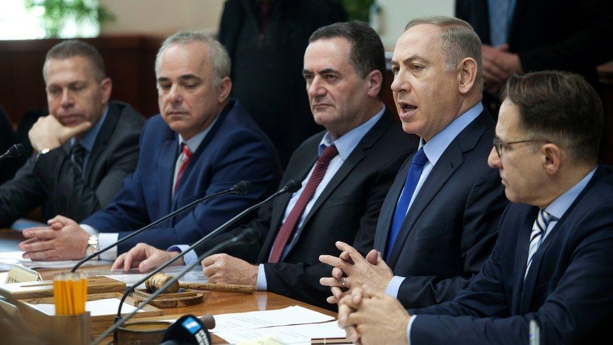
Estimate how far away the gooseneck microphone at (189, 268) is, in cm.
408.2
